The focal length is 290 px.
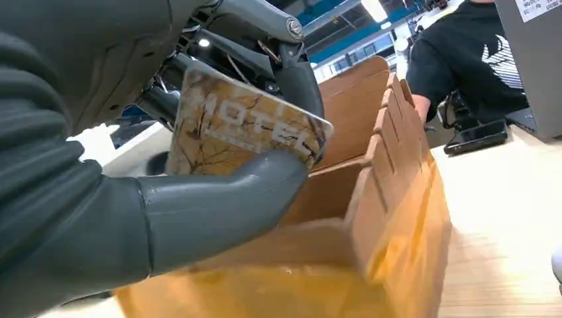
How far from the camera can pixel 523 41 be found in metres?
0.29

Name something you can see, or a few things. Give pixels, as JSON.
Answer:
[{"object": "card", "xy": [246, 129]}]
